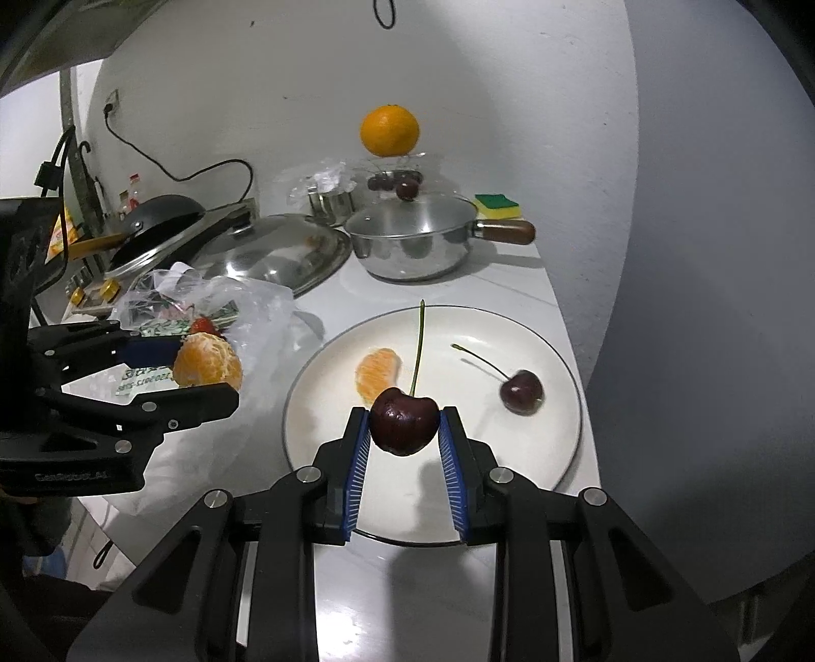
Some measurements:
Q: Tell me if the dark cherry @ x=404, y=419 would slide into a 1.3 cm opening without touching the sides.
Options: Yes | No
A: No
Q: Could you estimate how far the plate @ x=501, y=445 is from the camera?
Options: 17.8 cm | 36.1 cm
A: 17.8 cm
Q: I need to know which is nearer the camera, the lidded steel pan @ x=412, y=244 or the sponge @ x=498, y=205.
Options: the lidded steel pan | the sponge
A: the lidded steel pan
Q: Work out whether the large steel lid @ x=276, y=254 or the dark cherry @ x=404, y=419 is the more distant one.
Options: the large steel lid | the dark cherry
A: the large steel lid
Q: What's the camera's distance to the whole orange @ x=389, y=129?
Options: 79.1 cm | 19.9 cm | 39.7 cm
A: 39.7 cm
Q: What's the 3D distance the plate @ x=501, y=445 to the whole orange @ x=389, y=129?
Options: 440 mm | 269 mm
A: 440 mm
